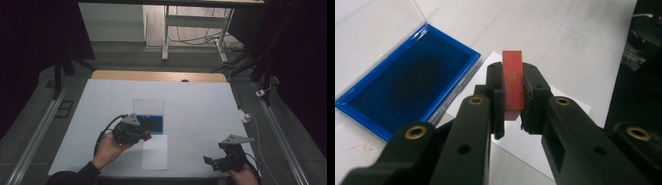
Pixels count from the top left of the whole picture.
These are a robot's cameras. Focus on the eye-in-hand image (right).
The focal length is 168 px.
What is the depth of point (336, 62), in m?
0.19
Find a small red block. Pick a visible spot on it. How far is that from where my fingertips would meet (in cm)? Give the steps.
Where the fingertips would meet: pixel (506, 85), depth ≈ 10.8 cm
Small red block: pixel (512, 82), depth ≈ 10.1 cm
Forward = object depth - fingertip depth = 10.1 - 10.8 = -0.7 cm
Right of the fingertips ≈ 0.4 cm
Down from the fingertips ≈ -0.1 cm
Total distance = √(forward² + right² + down²) = √((-0.7)² + 0.4² + (-0.1)²) = 0.8 cm
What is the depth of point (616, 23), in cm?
29.3
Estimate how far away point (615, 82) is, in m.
0.24
